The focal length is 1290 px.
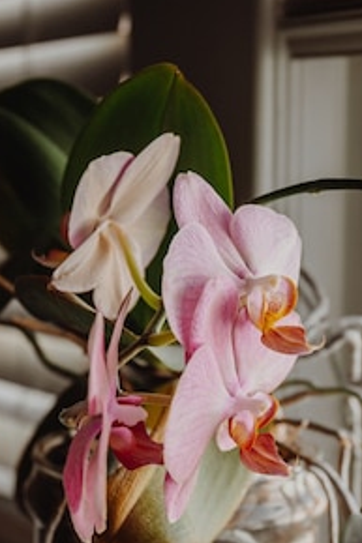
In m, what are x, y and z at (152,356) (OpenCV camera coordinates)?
(-0.01, 0.04, 0.62)

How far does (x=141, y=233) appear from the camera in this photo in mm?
558

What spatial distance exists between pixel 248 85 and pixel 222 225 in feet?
1.27

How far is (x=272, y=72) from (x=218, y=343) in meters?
0.42

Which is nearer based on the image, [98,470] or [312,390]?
[98,470]

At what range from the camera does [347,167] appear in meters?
0.88

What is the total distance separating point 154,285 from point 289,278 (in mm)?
118

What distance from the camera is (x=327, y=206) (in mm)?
874

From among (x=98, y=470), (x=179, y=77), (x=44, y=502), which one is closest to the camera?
(x=98, y=470)

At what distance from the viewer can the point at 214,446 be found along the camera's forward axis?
549 millimetres

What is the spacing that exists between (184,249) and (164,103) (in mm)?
160

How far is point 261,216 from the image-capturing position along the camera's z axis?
1.58 feet

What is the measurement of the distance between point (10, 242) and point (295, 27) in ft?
0.75

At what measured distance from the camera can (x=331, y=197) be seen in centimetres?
87

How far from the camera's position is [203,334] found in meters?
0.46

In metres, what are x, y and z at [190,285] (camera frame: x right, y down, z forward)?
(0.00, 0.01, 0.46)

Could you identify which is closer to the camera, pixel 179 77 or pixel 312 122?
pixel 179 77

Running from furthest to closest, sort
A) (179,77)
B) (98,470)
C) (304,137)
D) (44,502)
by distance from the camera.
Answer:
1. (304,137)
2. (44,502)
3. (179,77)
4. (98,470)

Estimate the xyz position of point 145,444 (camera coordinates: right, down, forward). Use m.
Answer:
(-0.01, 0.07, 0.50)

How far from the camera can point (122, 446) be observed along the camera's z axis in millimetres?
494

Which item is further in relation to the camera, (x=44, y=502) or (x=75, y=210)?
(x=44, y=502)

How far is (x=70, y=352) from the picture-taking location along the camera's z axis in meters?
1.17
